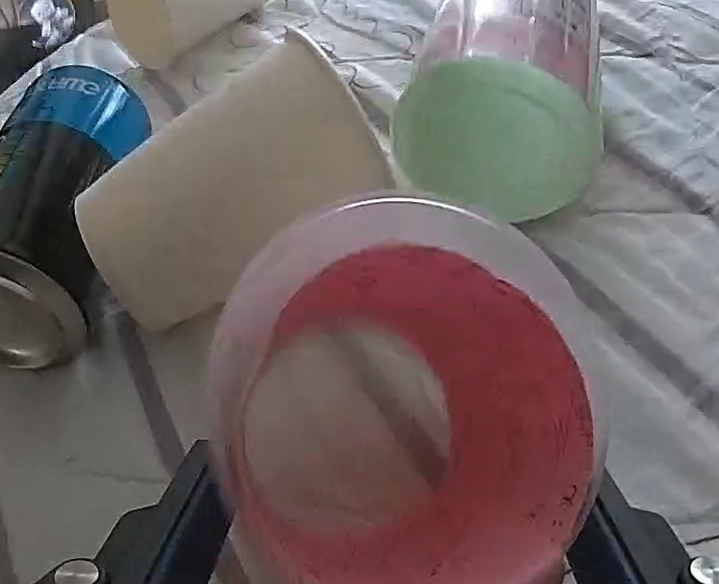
Tell me how far into the scene the green lid at pixel (507, 93) sits, measured from the camera. Measure in centimeters. Roughly is fine. -> 17 cm
Which is further off, the pink translucent plastic cup at pixel (407, 430) or pixel (690, 486)? -> the pink translucent plastic cup at pixel (407, 430)
Range to the blue-and-black metal can at pixel (29, 224), in centimeters? Roughly is fine. -> 17 cm
Tell me how far into the scene pixel (598, 243) sits, measured from the camera. Measure in centimeters. Roughly is fine. -> 19 cm
Which is nearer to us in this shot, pixel (295, 212) or pixel (636, 127)? -> pixel (295, 212)
